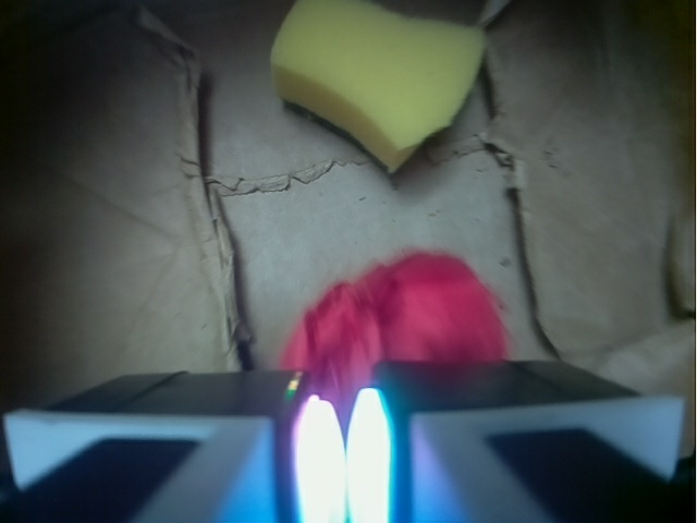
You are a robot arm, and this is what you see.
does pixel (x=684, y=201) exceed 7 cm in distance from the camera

Yep.

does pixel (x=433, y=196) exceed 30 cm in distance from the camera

Nope.

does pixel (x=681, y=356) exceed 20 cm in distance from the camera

Nope.

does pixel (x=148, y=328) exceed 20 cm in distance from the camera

Nope.

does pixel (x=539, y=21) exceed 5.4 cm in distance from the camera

Yep.

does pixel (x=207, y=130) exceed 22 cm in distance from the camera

Nope.

